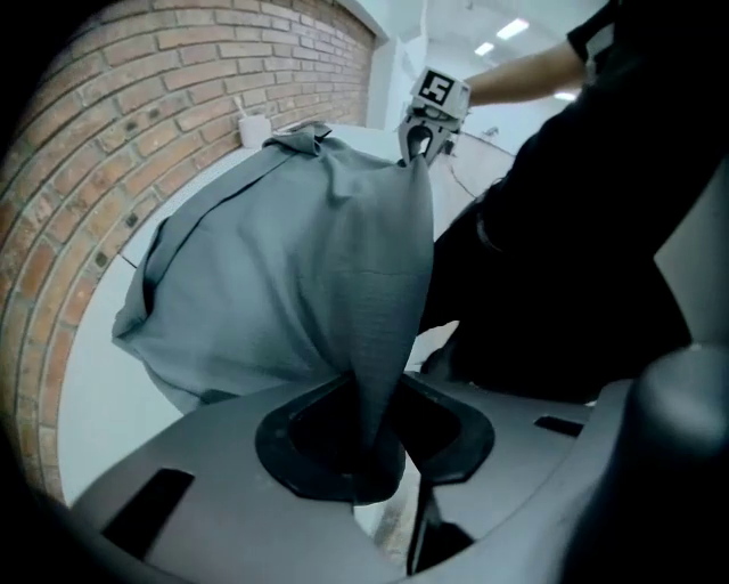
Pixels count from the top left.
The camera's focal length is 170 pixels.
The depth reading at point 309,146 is 25 cm.
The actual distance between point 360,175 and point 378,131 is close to 53 cm.
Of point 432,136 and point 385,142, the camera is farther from point 385,142.
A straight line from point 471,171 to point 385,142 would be 234 cm long.
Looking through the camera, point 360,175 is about 23 cm away.
